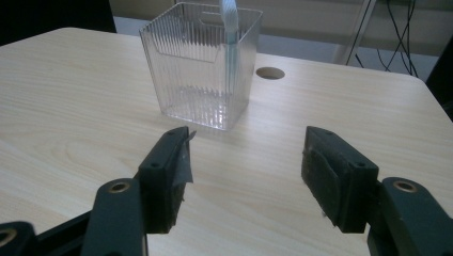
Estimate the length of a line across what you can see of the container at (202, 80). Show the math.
Real size ≈ 12.3 cm
Opposite edges: (146, 56), (253, 72)
Size in the image = √((253 - 146)² + (72 - 56)²) = 108 px
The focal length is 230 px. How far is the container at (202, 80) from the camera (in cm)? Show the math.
Distance = focal length · real size / size in the image = 230 · 12.3 / 108 = 26.2 cm
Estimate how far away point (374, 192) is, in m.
0.069
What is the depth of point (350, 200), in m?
0.070
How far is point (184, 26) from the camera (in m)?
0.302
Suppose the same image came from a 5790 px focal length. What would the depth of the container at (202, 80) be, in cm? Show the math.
Distance = focal length · real size / size in the image = 5790 · 12.3 / 108 = 659.4 cm
